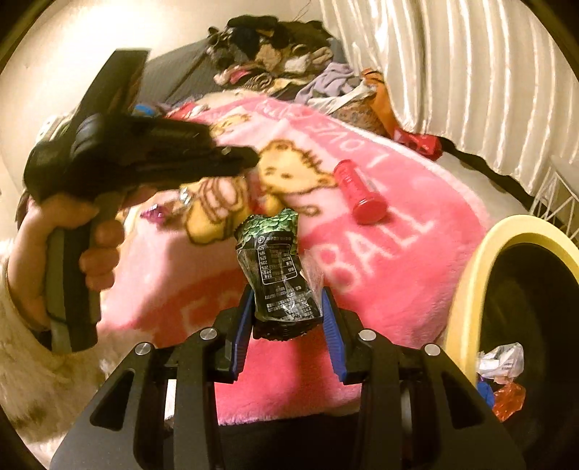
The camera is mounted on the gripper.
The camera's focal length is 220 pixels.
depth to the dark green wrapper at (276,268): 12 cm
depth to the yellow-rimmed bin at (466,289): 10 cm
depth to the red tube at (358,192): 20 cm
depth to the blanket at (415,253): 17 cm
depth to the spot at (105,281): 11 cm
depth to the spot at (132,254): 23 cm
